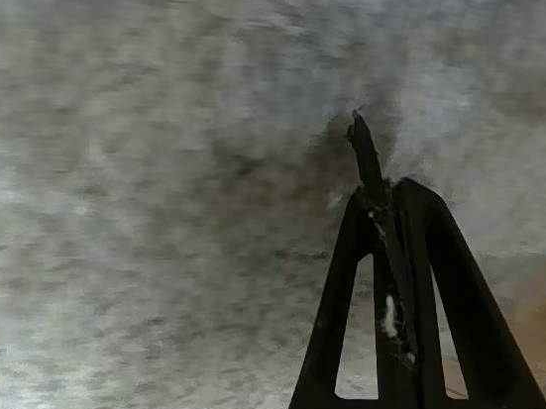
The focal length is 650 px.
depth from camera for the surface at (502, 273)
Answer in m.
0.146 metres
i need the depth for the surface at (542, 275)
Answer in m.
0.150 metres
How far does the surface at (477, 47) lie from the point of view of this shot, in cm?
11.2 centimetres
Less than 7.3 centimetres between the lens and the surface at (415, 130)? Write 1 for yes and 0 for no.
0
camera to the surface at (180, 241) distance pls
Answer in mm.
118 millimetres
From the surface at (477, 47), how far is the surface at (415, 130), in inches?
0.7 inches
